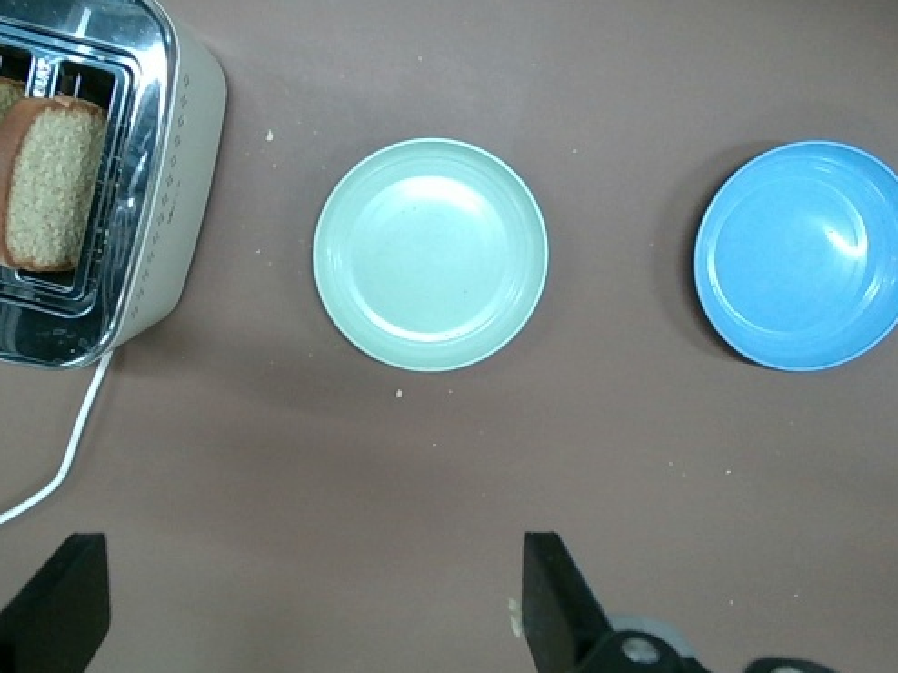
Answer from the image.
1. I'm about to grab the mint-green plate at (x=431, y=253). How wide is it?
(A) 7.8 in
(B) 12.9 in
A
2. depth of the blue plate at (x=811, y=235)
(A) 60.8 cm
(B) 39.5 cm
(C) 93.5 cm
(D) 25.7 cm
A
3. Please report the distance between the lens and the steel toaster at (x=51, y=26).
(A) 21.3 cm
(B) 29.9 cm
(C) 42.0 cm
C
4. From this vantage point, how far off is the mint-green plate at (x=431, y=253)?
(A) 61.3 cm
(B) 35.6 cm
A
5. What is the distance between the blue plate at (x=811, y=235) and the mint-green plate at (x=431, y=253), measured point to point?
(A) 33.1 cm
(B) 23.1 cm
A
